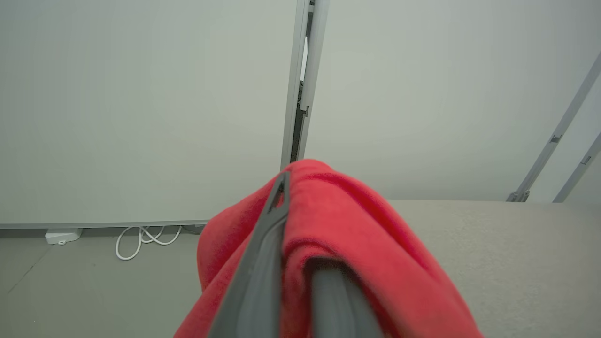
What is the depth value of the spot at pixel (106, 119) (centimeters)? Just the number. -> 58.7
The spot at pixel (43, 165) is how far from the camera (centimeters)? Just the number. -> 61.0
The spot at pixel (54, 34) or the spot at pixel (492, 278), farther from camera? -> spot at pixel (54, 34)
Compute the depth of the spot at pixel (86, 43) in camera coordinates. Use centimeters. Just the number. -> 49.9
Would the spot at pixel (169, 50) be more than 20 cm from the camera in this shot? (yes/no) -> Yes
